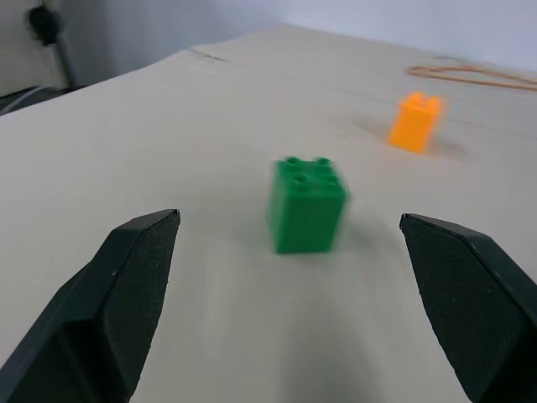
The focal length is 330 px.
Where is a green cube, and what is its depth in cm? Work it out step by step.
Pixel: (306, 205)
Opposite edges: (307, 253), (310, 160)
Size in the image = sqrt((310 - 307)^2 + (253 - 160)^2) = 93 px
Physical size ≈ 4.5 cm
Distance from the camera = focal length * physical size / size in the image = 330 * 4.5 / 93 = 16.0 cm
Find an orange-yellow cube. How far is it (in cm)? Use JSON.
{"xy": [415, 121], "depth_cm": 25.8}
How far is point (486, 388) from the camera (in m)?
0.064
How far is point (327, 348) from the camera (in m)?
0.119
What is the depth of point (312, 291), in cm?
14.0
